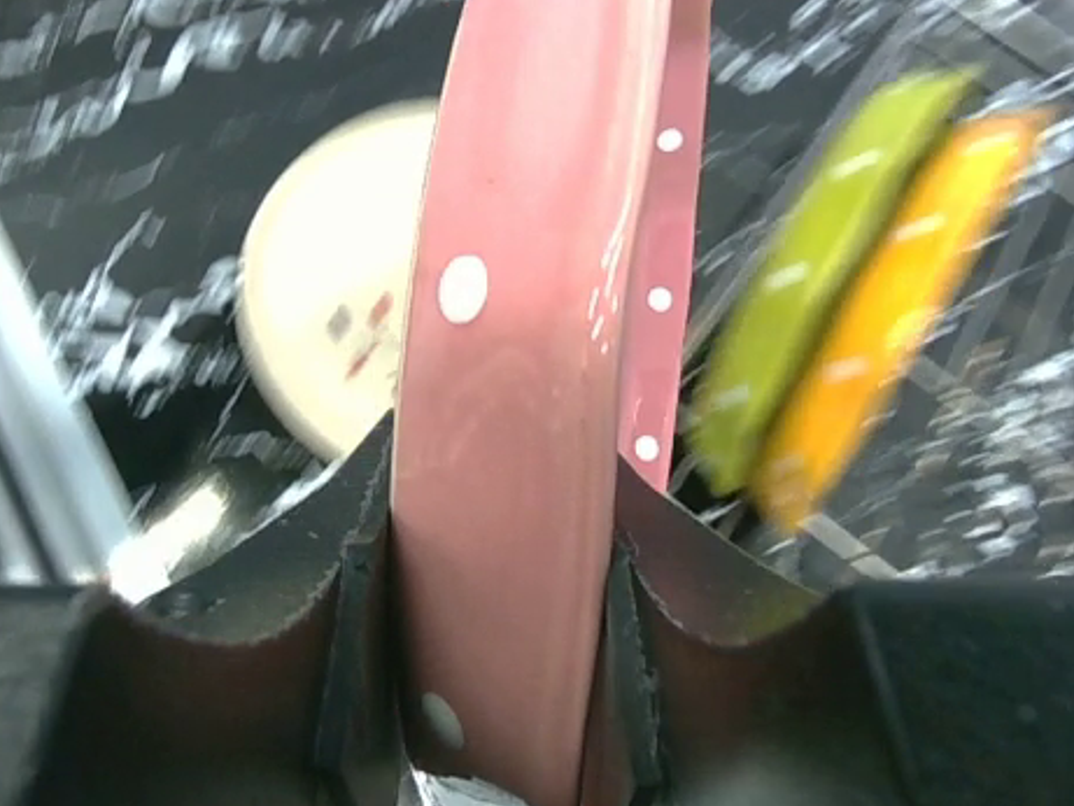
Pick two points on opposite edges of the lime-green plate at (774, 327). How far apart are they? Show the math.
Actual span ≈ 16.9 cm
Edges: (699, 463), (923, 73)
Span in the image = √((923 − 699)² + (463 − 73)²) = 450 px
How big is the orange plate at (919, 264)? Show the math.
Actual span ≈ 17.2 cm
Edges: (769, 518), (1007, 114)
Span in the image = √((1007 − 769)² + (518 − 114)²) = 469 px
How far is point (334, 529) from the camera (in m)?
0.094
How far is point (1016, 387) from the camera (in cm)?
51.2
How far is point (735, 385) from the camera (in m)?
0.326
